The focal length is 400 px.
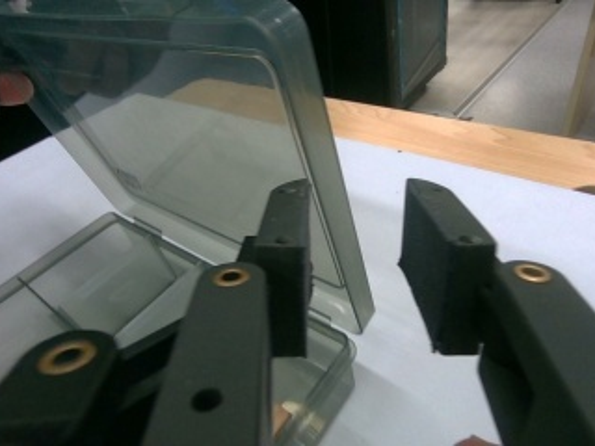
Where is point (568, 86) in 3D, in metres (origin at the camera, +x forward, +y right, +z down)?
(1.727, 1.224, -0.619)

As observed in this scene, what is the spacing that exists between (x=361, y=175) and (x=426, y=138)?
10.5cm

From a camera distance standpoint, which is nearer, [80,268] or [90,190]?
[80,268]

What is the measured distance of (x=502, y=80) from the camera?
1.885 meters

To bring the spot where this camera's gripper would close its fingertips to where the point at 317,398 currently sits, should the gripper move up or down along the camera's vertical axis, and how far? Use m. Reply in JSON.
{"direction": "down", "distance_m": 0.060}

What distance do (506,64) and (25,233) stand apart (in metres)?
2.277

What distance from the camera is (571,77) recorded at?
1775 mm

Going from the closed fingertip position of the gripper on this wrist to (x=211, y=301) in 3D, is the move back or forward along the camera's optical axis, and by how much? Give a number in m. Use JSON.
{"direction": "back", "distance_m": 0.047}

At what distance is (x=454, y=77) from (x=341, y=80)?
0.894m

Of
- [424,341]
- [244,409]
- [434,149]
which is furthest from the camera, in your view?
[434,149]

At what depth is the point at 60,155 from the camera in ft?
1.531

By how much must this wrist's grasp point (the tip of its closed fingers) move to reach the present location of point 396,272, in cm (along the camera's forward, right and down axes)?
(13.2, 4.4, 2.2)

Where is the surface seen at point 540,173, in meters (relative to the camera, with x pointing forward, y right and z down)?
(0.313, 0.197, -0.040)

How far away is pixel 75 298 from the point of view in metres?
0.226

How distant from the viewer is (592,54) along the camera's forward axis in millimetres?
1155

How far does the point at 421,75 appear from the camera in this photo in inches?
71.41

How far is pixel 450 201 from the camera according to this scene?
0.095m

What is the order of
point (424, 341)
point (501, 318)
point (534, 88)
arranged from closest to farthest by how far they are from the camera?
point (501, 318) < point (424, 341) < point (534, 88)

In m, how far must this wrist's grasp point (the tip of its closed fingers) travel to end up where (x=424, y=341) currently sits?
0.118

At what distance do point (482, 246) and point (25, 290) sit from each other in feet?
0.865

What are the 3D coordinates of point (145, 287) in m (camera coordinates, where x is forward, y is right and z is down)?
(0.260, -0.094, 0.040)

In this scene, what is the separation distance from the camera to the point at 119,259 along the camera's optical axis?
24.0cm

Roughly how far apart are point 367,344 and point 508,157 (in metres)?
0.229

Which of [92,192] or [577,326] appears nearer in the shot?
[577,326]

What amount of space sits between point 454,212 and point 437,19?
2.048 m

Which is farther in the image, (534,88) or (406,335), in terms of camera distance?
(534,88)

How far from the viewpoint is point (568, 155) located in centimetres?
32.3
